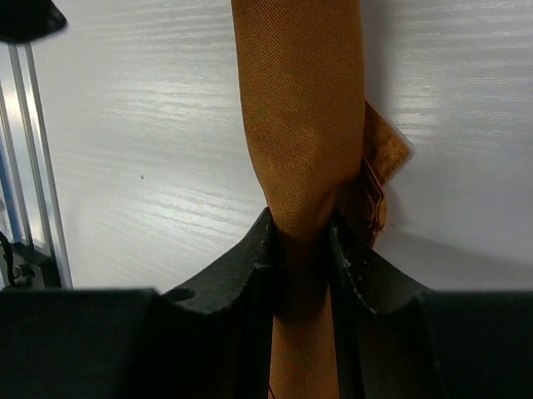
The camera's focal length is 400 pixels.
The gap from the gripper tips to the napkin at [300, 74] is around 5.9 centimetres.
